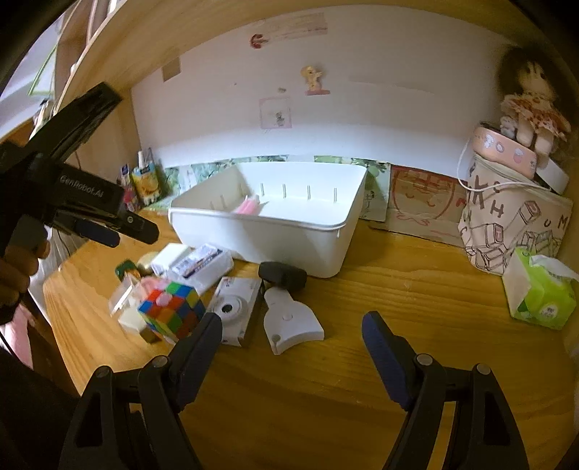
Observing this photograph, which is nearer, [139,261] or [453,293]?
[453,293]

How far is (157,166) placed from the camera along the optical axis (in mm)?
621

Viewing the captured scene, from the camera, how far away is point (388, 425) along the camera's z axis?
0.137 metres

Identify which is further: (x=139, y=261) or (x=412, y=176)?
(x=412, y=176)

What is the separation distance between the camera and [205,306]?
0.268 m

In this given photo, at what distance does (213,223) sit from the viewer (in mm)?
300

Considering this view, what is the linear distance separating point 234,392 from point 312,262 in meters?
0.173

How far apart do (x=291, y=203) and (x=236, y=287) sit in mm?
269

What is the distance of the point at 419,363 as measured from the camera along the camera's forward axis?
2.63 inches

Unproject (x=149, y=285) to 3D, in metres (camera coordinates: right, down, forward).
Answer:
(-0.214, 0.046, 0.282)

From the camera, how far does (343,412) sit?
15.5 cm

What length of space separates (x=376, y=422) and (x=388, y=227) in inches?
12.36

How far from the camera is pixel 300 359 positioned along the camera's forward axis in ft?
0.669

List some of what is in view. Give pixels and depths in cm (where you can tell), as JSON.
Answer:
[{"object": "doll", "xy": [531, 105]}, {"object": "printed fabric bag", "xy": [506, 225]}, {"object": "black cylinder", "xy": [281, 275], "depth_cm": 26.8}, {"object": "green tissue pack", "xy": [539, 289]}, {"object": "printed card", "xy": [202, 262], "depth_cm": 28.8}, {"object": "white bin", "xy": [274, 239], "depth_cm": 27.2}]

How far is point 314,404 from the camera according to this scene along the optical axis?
6.49 inches

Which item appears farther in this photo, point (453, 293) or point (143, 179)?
point (143, 179)

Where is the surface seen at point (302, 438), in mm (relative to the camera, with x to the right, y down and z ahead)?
(8, 153, 139)

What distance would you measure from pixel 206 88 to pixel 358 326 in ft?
1.923
